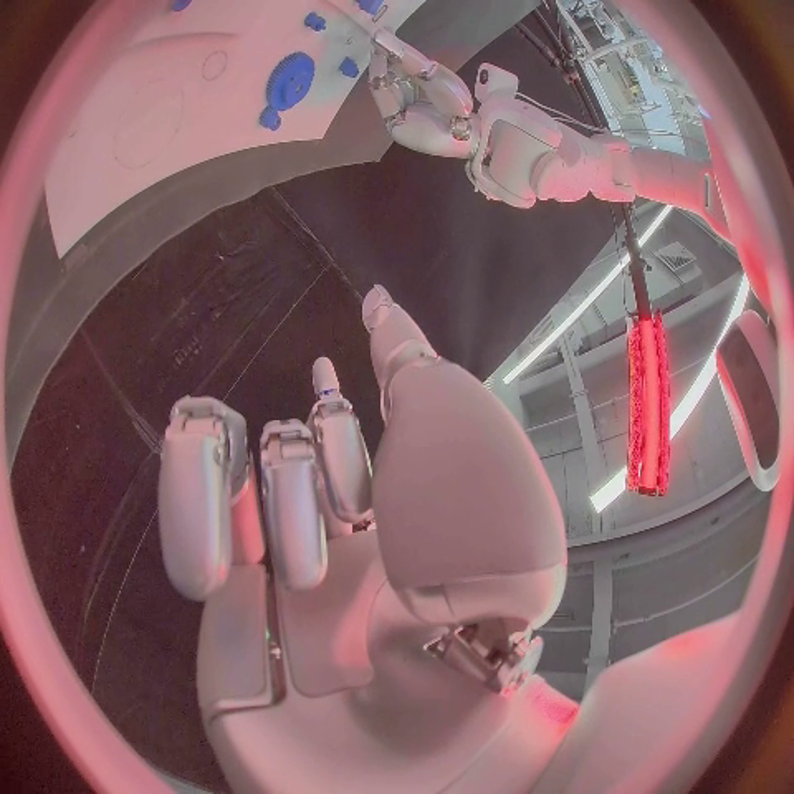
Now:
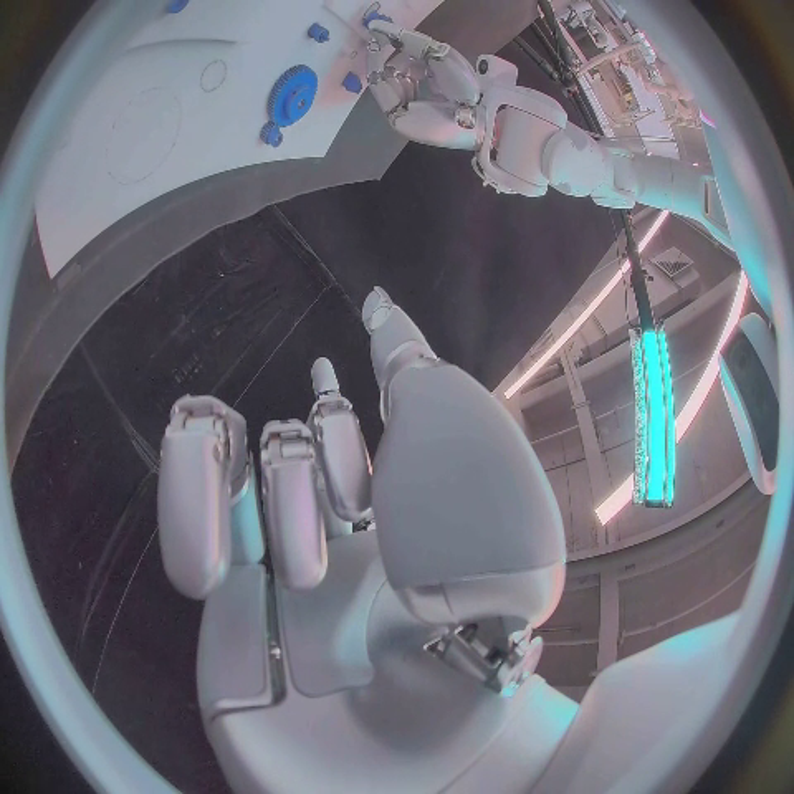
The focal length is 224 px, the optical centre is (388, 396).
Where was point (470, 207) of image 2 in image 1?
[470, 191]
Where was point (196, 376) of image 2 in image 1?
[195, 357]
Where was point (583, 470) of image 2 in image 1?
[579, 459]
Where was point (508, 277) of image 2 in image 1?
[508, 261]
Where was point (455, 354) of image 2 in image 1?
[454, 336]
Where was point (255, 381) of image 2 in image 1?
[254, 361]
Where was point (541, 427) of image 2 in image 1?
[539, 415]
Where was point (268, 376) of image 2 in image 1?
[267, 356]
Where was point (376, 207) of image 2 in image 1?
[375, 189]
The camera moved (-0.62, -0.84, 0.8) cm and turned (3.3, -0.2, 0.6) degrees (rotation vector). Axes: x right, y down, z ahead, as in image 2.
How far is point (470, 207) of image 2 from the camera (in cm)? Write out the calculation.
Same point in image 1: (470, 191)
Lens distortion: too large to triangulate
Estimated depth: about 76.0 cm
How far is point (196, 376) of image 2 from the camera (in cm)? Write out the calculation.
Same point in image 1: (195, 357)
Lens distortion: too large to triangulate
Estimated depth: about 46.5 cm
